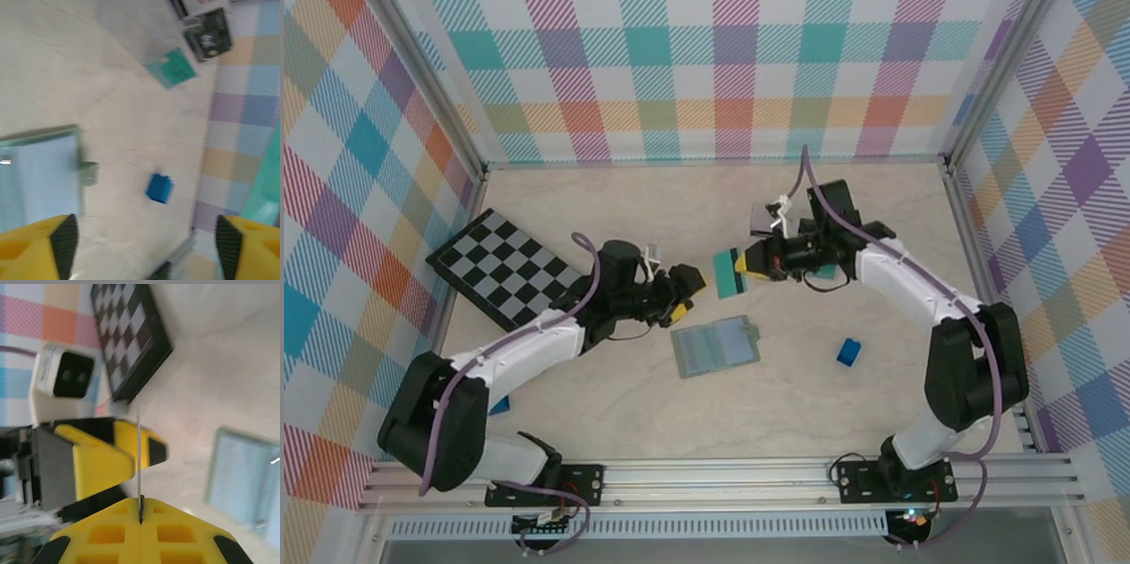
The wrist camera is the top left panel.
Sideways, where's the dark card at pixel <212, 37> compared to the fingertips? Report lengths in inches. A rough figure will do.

Probably 4in to the right.

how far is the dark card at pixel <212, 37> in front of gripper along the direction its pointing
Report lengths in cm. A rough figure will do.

29cm from the fingertips.

